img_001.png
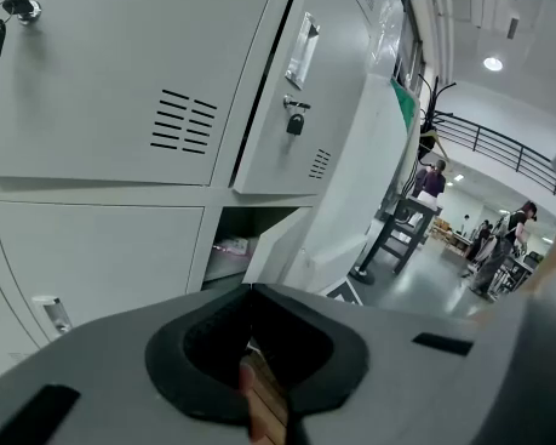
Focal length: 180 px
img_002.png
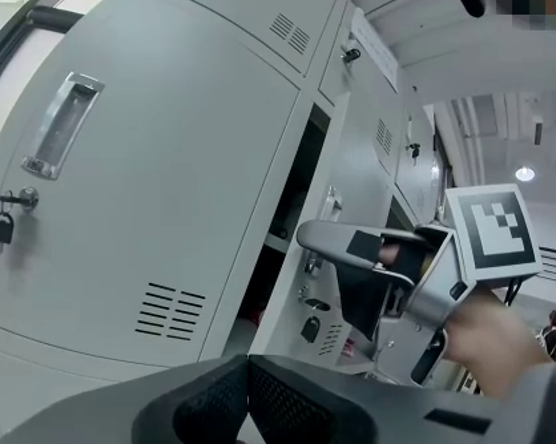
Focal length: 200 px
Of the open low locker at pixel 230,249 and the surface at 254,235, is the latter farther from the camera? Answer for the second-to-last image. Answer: Yep
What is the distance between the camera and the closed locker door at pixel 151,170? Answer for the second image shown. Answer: Looks like 17.4 cm.
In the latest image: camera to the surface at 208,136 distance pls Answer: 20.8 cm.
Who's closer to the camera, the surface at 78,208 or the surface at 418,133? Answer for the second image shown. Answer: It's the surface at 78,208.
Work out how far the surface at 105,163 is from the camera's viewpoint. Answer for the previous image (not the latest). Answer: Its depth is about 12.2 cm.
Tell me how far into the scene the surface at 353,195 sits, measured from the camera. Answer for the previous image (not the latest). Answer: Depth: 49.2 cm.
